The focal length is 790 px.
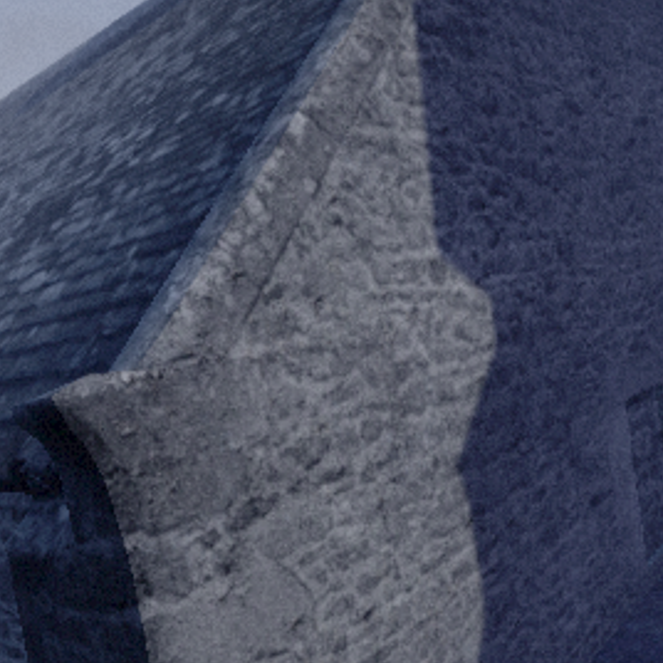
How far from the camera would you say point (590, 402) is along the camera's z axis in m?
7.56

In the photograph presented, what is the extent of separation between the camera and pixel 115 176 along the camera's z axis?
7268 millimetres

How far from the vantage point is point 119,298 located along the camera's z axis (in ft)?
17.2

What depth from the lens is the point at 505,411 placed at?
6.20 m

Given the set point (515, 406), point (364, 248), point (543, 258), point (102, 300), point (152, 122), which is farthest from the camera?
point (152, 122)

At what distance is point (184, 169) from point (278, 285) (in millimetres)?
2280

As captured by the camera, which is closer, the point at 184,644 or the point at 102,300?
the point at 184,644

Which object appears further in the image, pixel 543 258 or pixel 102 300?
pixel 543 258

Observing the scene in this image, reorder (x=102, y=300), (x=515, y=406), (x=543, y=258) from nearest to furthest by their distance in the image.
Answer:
(x=102, y=300) < (x=515, y=406) < (x=543, y=258)

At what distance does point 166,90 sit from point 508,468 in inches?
201

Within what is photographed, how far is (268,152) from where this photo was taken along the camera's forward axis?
181 inches

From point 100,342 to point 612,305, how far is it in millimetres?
5537

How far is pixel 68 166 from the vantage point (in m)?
8.70

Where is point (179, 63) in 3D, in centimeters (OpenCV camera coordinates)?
(-163, -287, 870)

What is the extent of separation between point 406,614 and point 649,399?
540 cm

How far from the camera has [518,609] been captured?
236 inches

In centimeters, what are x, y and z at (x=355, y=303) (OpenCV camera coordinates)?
(15, -16, 483)

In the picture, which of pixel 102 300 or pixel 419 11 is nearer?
pixel 102 300

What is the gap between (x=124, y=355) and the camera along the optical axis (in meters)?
3.87

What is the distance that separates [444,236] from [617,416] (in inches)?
139

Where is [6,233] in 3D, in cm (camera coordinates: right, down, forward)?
(-340, -101, 842)

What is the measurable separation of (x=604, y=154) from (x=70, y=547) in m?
7.03

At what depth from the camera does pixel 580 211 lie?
784 centimetres
